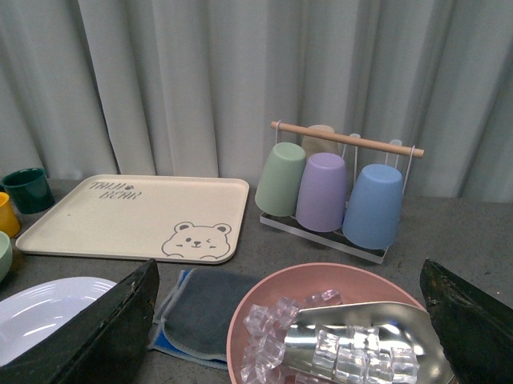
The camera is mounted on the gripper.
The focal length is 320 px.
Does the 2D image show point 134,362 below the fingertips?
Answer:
Yes.
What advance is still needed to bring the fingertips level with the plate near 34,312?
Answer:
7.9 inches.
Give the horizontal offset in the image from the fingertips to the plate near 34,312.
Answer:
11.6 inches left.
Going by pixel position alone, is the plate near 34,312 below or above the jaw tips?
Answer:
Below.
